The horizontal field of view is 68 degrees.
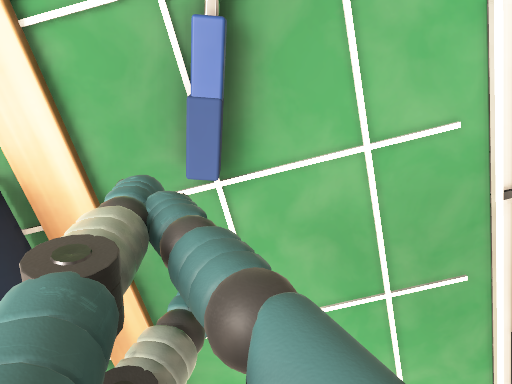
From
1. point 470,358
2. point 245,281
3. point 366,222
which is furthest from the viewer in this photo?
point 470,358

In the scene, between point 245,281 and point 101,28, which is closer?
point 245,281

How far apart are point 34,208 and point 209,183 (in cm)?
11.4

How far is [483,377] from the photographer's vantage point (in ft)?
1.081

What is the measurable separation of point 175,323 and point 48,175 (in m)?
0.171

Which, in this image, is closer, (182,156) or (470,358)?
(182,156)

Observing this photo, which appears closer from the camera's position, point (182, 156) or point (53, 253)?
point (53, 253)

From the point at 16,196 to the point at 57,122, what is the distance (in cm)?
6.5

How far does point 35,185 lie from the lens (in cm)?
24.1

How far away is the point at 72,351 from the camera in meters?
0.055

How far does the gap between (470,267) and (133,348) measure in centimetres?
26.7

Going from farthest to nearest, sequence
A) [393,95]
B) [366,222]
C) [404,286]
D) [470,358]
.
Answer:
[470,358] → [404,286] → [366,222] → [393,95]

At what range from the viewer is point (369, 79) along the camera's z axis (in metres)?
0.233

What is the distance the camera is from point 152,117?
0.776ft

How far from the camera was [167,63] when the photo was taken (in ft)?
0.738

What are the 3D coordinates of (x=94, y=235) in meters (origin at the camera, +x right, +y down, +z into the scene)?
(-0.035, 0.009, 0.082)

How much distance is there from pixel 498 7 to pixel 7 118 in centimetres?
28.9

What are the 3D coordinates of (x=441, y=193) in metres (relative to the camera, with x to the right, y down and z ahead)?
(0.128, 0.001, 0.263)

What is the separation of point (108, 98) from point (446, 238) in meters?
0.248

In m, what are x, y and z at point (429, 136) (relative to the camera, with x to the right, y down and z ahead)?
(0.112, -0.036, 0.247)

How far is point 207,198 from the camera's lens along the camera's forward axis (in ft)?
0.847

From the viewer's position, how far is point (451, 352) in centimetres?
31.8

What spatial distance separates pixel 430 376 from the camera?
1.073ft
